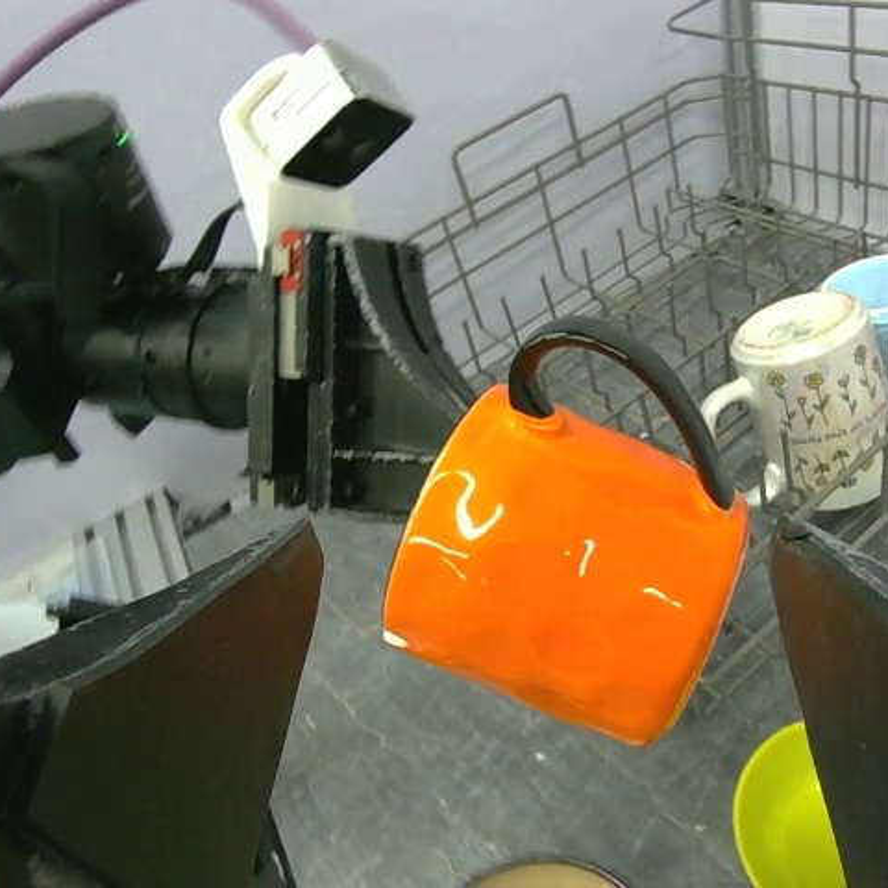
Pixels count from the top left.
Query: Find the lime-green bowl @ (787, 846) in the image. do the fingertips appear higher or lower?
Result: Higher.
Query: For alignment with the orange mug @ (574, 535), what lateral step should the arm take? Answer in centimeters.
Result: Right by 0.8 cm.
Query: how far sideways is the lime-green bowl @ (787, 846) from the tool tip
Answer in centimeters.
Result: Right by 12.6 cm.
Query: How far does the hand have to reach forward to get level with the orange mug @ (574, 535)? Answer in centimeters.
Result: 3.1 cm.
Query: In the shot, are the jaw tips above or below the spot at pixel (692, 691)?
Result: Above.
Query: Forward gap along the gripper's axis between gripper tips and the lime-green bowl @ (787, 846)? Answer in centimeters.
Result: 2.0 cm.
